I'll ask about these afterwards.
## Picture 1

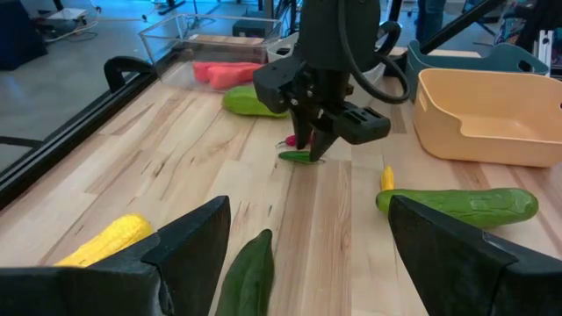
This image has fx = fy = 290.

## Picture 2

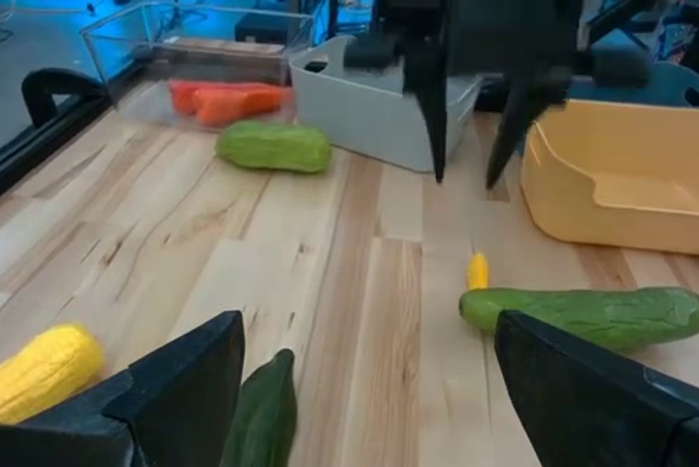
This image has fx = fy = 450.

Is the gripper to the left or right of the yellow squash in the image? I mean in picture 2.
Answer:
Right.
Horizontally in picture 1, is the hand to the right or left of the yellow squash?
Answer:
Right.
